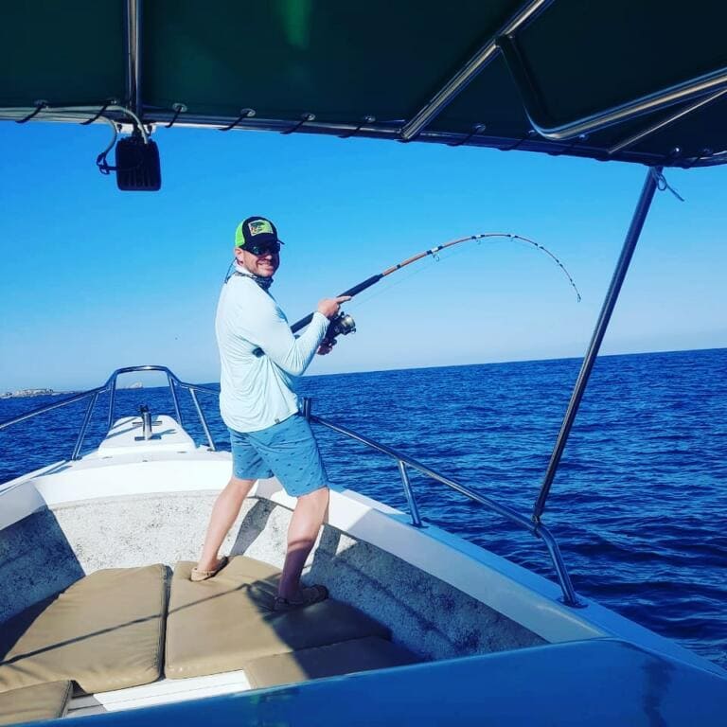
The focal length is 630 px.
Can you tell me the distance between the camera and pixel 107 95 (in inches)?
66.8

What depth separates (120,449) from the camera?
14.5 feet

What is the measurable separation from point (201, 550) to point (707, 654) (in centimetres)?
349

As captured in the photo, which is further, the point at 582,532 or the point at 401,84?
the point at 582,532

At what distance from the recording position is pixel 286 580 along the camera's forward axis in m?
2.86

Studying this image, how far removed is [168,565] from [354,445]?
12130 millimetres

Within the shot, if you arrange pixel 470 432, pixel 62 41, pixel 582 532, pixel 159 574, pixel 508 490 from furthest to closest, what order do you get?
pixel 470 432 > pixel 508 490 > pixel 582 532 > pixel 159 574 > pixel 62 41

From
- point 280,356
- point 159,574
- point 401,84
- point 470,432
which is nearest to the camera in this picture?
point 401,84

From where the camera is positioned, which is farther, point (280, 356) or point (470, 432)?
point (470, 432)

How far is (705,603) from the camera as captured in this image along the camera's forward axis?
522cm

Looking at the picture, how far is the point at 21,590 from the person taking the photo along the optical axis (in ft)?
10.7

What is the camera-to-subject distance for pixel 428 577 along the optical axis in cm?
264

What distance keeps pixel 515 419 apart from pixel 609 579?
15.3 metres

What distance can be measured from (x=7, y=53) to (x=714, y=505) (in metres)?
9.15

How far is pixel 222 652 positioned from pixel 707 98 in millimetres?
2526

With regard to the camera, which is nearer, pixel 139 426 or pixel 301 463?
pixel 301 463

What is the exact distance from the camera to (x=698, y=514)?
7.88 m

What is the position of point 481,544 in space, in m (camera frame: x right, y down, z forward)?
(1.30, 1.99, 6.93)

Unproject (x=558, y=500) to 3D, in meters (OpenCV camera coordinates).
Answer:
(2.77, 1.94, 8.93)

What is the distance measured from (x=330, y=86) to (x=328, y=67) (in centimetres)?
9

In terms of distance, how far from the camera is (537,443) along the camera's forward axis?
595 inches

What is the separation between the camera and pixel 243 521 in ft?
12.2

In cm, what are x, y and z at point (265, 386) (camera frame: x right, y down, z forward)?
(-43, 10, 276)
